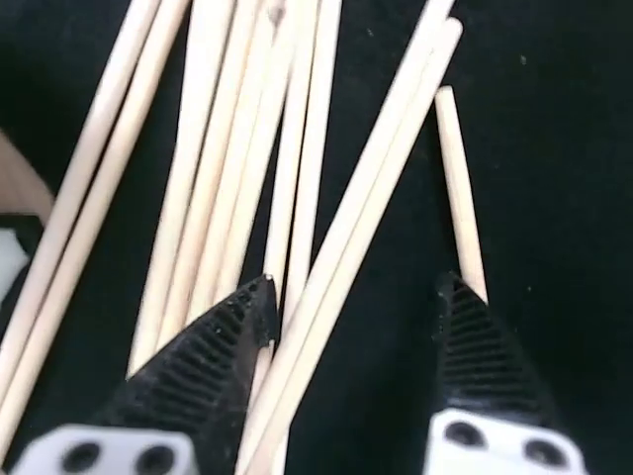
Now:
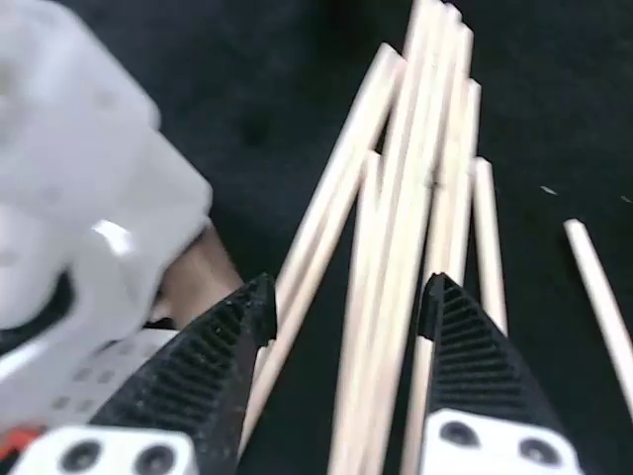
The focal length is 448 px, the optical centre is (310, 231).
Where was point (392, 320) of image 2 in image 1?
[220, 210]
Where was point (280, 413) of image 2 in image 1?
[85, 317]
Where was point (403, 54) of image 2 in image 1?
out of view
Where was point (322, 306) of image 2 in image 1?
[134, 191]
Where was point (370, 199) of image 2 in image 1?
[196, 43]
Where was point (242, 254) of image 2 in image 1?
[18, 116]
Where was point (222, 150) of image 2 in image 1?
out of view
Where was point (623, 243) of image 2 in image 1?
[498, 123]
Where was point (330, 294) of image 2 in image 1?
[144, 176]
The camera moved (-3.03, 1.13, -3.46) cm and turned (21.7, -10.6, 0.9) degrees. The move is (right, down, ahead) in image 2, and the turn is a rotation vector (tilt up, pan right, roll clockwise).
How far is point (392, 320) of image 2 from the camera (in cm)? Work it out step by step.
In image 1: (220, 210)
Lens distortion: small
Without the rotation = (220, 210) rotated by (-21.7, 10.6, -0.9) degrees = (303, 385)
Parallax in x = 303 − 392 = -89 px
Pixels from centre = 303 − 310 = -7 px
Depth = (focal length × move right − pixels from centre × move ahead) ÷ parallax = (448 × (-3.03) − (-7) × (-3.46)) ÷ (-89) = (-1357.44 − 24.22) ÷ (-89) = -1381.66 ÷ (-89) = 15.5 cm
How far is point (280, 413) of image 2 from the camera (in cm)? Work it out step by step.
In image 1: (85, 317)
Lens distortion: small
Without the rotation = (85, 317) rotated by (-21.7, 10.6, -0.9) degrees = (158, 505)
Parallax in x = 158 − 280 = -122 px
Pixels from centre = 158 − 310 = -152 px
Depth = (focal length × move right − pixels from centre × move ahead) ÷ parallax = (448 × (-3.03) − (-152) × (-3.46)) ÷ (-122) = (-1357.44 − 525.92) ÷ (-122) = -1883.36 ÷ (-122) = 15.4 cm
